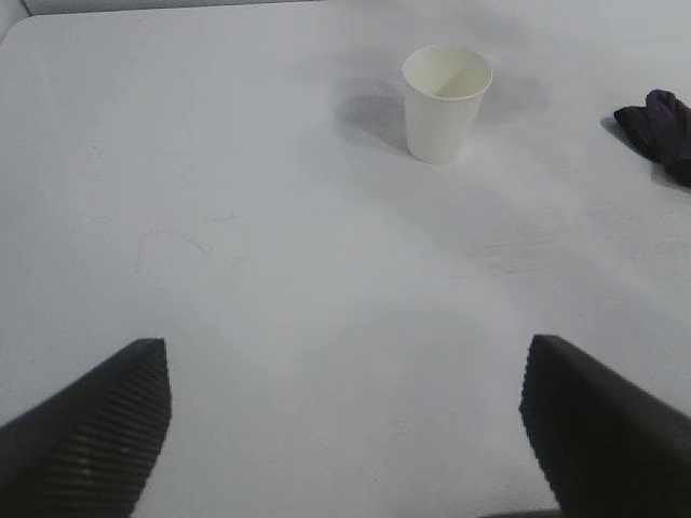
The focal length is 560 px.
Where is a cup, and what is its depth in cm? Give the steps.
Location: (447, 78)
Edge pixels: (411, 152), (459, 46)
Span in pixels = √((459 − 411)² + (152 − 46)²) = 116 px
Actual span ≈ 9.7 cm
Depth = focal length × actual span / span in pixels = 560 × 9.7 / 116 = 46.8 cm
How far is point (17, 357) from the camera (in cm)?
40.2
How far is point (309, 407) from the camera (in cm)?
37.7
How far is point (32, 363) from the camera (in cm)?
39.9
